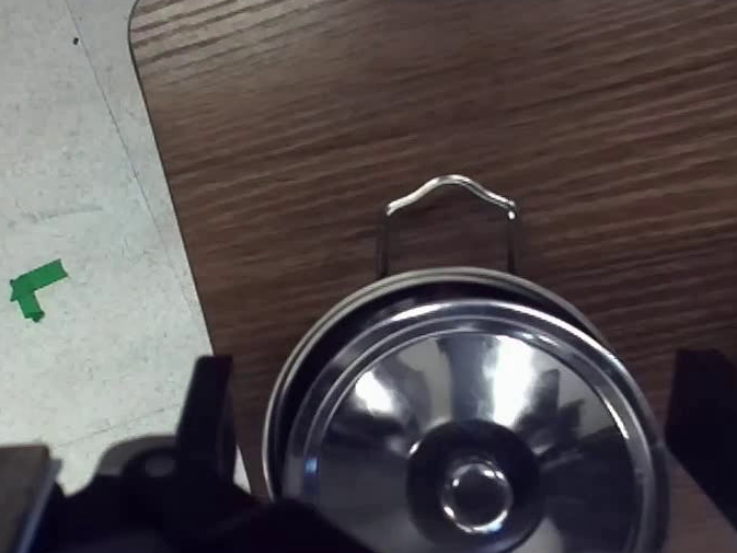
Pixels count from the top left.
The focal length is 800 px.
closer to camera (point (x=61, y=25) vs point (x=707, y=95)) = Point (x=707, y=95).
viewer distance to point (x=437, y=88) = 23.5 cm.
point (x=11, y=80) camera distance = 95.1 cm.
